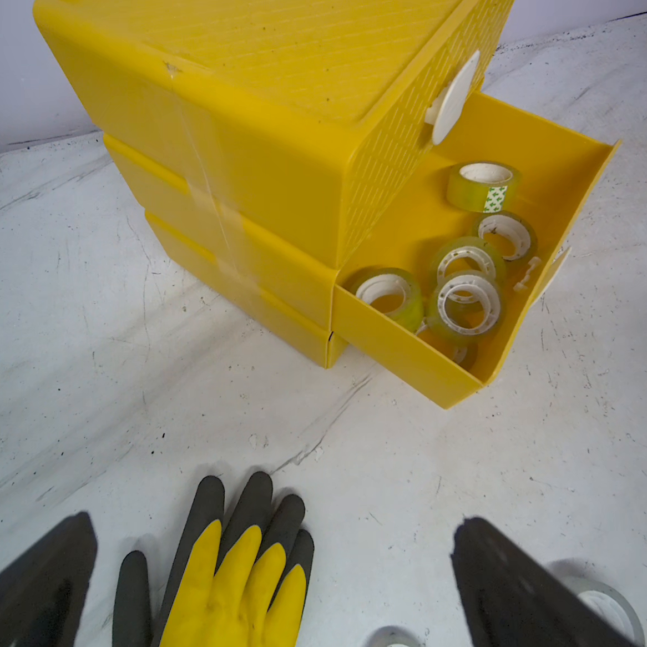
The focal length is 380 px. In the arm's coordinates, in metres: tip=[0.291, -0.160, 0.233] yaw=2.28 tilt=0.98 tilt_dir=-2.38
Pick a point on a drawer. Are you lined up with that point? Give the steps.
Drawer: at (559, 161)
Where the gripper would land if lowered straight down: (300, 546)
Offset right in the picture ≈ 0.192 m
Offset up in the picture ≈ 0.221 m
Picture right, in the arm's axes = (cos(yaw), sin(yaw)) = (cos(2.28), sin(2.28)) = (-0.651, 0.759)
Picture up, in the arm's axes = (-sin(yaw), cos(yaw)) = (-0.759, -0.651)
Move = offset right × picture right + offset up × picture up = 0.192 × (-0.651, 0.759) + 0.221 × (-0.759, -0.651) = (-0.293, 0.002) m
Target = tip + move = (0.291, -0.160) + (-0.293, 0.002) = (-0.002, -0.158) m
Distance to move = √((-0.293)² + 0.002²) = 0.293 m
Lined up (within 0.02 m)? 0.293 ≥ 0.02, so no
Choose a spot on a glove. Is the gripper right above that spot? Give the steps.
Glove: at (230, 616)
Where the gripper would land if lowered straight down: (300, 546)
Offset right in the picture ≈ -0.048 m
Offset up in the picture ≈ -0.039 m
Picture right, in the arm's axes = (cos(yaw), sin(yaw)) = (cos(2.28), sin(2.28)) = (-0.651, 0.759)
Picture up, in the arm's axes = (-sin(yaw), cos(yaw)) = (-0.759, -0.651)
Move = offset right × picture right + offset up × picture up = -0.048 × (-0.651, 0.759) + (-0.039) × (-0.759, -0.651) = (0.061, -0.011) m
Target = tip + move = (0.291, -0.160) + (0.061, -0.011) = (0.352, -0.171) m
Distance to move = √(0.061² + (-0.011)²) = 0.062 m
Lined up (within 0.02 m)? 0.062 ≥ 0.02, so no
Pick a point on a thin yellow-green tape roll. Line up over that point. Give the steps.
Thin yellow-green tape roll: at (481, 184)
Where the gripper would land if lowered straight down: (300, 546)
Offset right in the picture ≈ 0.139 m
Offset up in the picture ≈ 0.211 m
Picture right, in the arm's axes = (cos(yaw), sin(yaw)) = (cos(2.28), sin(2.28)) = (-0.651, 0.759)
Picture up, in the arm's axes = (-sin(yaw), cos(yaw)) = (-0.759, -0.651)
Move = offset right × picture right + offset up × picture up = 0.139 × (-0.651, 0.759) + 0.211 × (-0.759, -0.651) = (-0.251, -0.032) m
Target = tip + move = (0.291, -0.160) + (-0.251, -0.032) = (0.040, -0.192) m
Distance to move = √((-0.251)² + (-0.032)²) = 0.253 m
Lined up already (within 0.02 m)? 0.253 ≥ 0.02, so no
